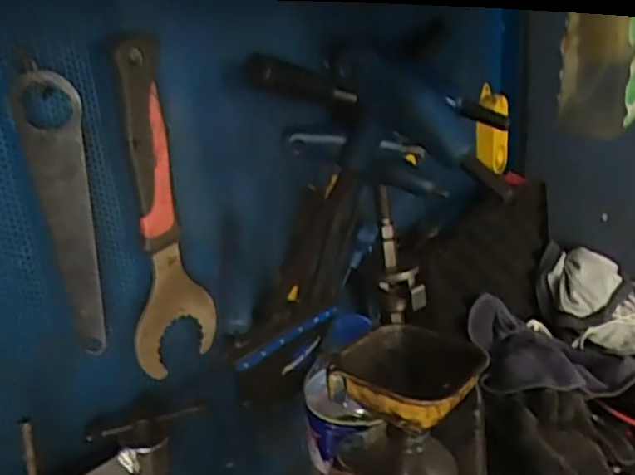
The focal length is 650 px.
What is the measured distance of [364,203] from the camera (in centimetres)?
58.1

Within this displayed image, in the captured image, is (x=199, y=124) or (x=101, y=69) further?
(x=199, y=124)

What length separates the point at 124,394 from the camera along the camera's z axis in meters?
0.49

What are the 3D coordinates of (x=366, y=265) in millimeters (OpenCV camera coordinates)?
(54, 31, 715)

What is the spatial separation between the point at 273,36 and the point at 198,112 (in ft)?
0.31

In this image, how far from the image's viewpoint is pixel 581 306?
899 millimetres

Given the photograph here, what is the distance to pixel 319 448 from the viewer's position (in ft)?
1.79

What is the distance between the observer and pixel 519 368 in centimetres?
75.5

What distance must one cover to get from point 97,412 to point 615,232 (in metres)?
0.74

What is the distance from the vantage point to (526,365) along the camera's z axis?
75.6 centimetres

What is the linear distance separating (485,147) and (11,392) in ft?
2.04

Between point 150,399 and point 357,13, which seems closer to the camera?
point 357,13

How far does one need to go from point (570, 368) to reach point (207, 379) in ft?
1.41

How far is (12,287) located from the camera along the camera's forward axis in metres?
0.43

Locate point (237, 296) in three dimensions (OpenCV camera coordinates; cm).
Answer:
(-5.5, 4.1, 44.9)

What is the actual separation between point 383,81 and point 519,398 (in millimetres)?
441

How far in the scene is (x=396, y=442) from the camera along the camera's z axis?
48.3cm

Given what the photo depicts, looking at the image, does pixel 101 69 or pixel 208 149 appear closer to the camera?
pixel 101 69

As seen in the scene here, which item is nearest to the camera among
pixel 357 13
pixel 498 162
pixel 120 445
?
pixel 357 13

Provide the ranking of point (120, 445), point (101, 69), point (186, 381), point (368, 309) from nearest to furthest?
point (101, 69), point (120, 445), point (186, 381), point (368, 309)

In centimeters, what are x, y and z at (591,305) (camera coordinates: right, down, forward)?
(37.3, 9.2, 88.9)

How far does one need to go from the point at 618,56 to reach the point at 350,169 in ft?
0.75

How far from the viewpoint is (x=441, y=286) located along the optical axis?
2.546 feet
